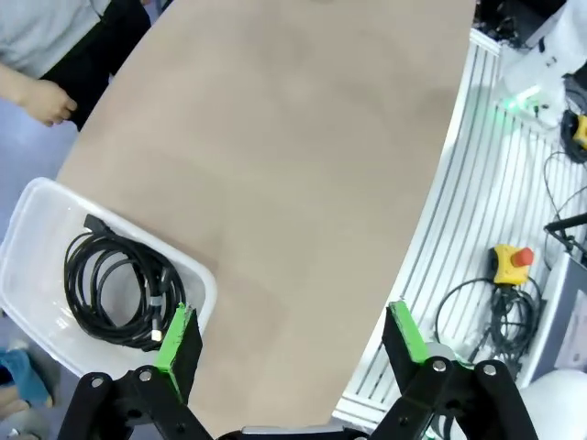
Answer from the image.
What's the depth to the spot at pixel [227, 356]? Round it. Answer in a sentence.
The distance between the camera and the spot at pixel [227, 356] comes out to 18 inches.
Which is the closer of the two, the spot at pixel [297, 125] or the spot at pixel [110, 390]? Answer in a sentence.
In this photo, of the spot at pixel [297, 125] and the spot at pixel [110, 390], the one closer to the camera is the spot at pixel [110, 390].
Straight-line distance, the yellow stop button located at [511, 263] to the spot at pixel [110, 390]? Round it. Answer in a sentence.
The segment joining the yellow stop button located at [511, 263] and the spot at pixel [110, 390] has a length of 28 inches.
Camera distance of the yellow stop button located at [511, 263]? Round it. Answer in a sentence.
Along the camera's viewing axis, the yellow stop button located at [511, 263] is 23 inches out.
